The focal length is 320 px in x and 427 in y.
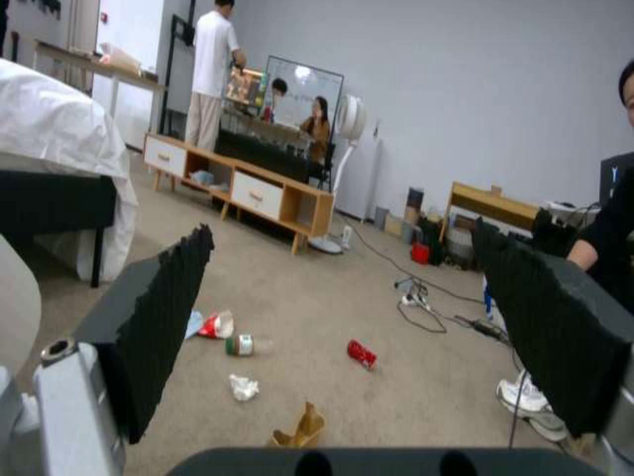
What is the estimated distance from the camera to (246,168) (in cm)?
261.1

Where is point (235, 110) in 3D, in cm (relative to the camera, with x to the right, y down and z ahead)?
(-107.0, -126.0, 425.7)

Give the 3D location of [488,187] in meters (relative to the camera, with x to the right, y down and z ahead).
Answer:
(2.616, -0.571, 4.862)

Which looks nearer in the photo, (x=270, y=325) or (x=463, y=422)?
(x=463, y=422)

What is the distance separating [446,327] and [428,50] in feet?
13.37

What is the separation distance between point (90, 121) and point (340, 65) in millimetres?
4865

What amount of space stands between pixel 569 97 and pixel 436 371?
185.57 inches

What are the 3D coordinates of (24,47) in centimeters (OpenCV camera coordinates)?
(-497.0, -241.8, 549.1)

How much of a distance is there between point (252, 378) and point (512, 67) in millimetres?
5272

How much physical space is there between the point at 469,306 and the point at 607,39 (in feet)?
13.31

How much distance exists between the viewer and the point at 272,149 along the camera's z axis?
281.5cm

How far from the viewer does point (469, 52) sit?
485.8cm

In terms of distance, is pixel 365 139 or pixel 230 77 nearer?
pixel 230 77

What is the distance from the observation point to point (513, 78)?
4706mm

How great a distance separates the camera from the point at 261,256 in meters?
2.20

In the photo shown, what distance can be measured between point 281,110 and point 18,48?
498.7 cm

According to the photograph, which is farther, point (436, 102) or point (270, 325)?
point (436, 102)

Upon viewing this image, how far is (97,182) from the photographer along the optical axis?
1.17 m

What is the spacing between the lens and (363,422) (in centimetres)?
104.9

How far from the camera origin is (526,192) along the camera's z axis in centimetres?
473.4

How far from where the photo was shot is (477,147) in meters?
4.90

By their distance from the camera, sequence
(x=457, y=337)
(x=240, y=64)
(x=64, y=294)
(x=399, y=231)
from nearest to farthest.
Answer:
(x=64, y=294), (x=457, y=337), (x=240, y=64), (x=399, y=231)

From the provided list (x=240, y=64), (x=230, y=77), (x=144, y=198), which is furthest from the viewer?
(x=230, y=77)
